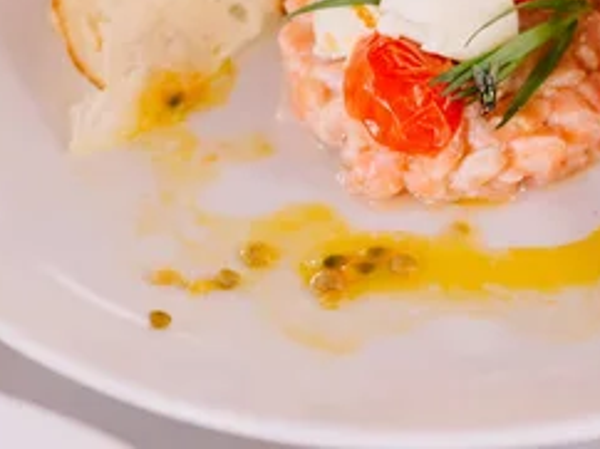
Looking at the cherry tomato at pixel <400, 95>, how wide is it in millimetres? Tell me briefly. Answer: I'd say 22 mm.
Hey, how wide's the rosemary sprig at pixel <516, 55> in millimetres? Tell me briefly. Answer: 18 mm wide.
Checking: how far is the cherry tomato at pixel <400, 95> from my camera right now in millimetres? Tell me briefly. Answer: It's roughly 573 mm from the lens.
